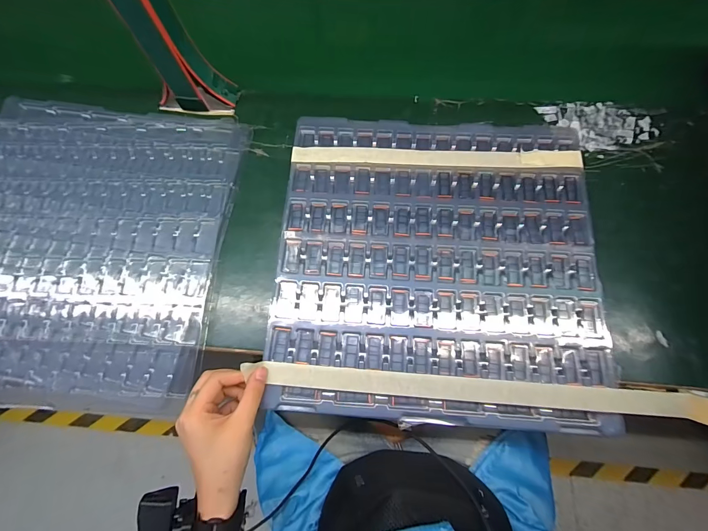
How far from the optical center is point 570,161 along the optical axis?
0.44 m

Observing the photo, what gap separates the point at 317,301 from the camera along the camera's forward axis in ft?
1.31

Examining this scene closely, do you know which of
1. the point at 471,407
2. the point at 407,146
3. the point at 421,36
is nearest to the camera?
the point at 471,407

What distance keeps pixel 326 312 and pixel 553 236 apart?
30.1cm

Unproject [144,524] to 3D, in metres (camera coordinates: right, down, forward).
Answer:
(-0.188, 0.232, 0.292)

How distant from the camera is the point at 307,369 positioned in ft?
1.20

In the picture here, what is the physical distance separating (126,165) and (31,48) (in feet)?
4.62

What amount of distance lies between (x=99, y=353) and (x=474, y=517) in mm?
491

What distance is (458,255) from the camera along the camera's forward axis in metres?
0.41

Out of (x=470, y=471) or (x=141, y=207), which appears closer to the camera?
(x=141, y=207)

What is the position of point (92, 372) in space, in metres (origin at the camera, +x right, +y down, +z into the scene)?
(-0.308, 0.126, 0.386)

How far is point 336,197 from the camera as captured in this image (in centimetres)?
43.9

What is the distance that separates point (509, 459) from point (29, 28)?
201.4 cm

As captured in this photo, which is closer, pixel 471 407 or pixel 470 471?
pixel 471 407

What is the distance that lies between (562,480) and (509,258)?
3.213 ft

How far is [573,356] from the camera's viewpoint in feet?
1.22

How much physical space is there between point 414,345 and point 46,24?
5.945 ft

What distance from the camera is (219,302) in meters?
0.41

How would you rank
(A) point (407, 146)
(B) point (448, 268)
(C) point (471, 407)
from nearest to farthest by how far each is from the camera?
(C) point (471, 407)
(B) point (448, 268)
(A) point (407, 146)

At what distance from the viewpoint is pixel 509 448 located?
52.0 centimetres

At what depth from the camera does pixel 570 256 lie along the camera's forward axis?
16.02 inches

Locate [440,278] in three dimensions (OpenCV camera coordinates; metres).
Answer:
(0.107, 0.017, 0.405)

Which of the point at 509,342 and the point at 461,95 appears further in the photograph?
the point at 461,95
